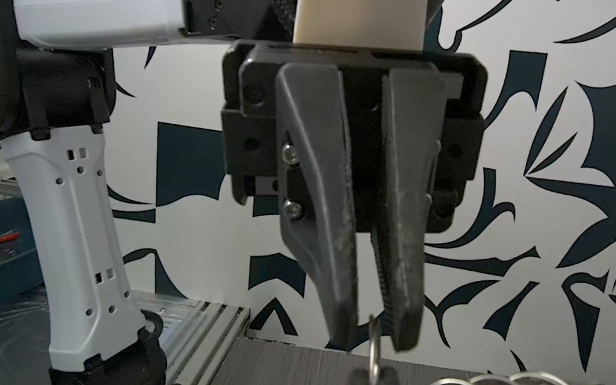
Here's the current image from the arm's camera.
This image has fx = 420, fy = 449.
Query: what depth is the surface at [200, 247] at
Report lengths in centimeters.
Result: The surface at [200, 247] sits about 77.1 cm away.
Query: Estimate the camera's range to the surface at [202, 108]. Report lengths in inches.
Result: Roughly 27.6 in.
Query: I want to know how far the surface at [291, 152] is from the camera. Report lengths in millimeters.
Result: Approximately 151 mm.
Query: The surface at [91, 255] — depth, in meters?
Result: Its depth is about 0.418 m.
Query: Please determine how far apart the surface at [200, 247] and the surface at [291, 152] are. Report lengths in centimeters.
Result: I'd say 65.0 cm.
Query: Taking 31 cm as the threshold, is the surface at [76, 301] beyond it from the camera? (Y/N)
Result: Y
